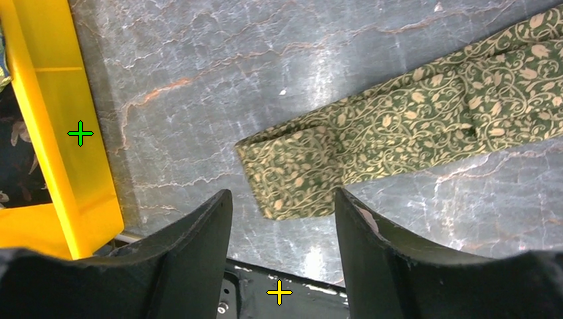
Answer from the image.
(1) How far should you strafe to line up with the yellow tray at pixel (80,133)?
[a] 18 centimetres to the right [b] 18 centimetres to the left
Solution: [b]
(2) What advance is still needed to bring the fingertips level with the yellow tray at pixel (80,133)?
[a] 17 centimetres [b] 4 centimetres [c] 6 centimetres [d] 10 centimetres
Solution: [d]
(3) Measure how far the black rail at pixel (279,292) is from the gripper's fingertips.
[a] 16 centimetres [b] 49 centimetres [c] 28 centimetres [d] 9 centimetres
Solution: [a]
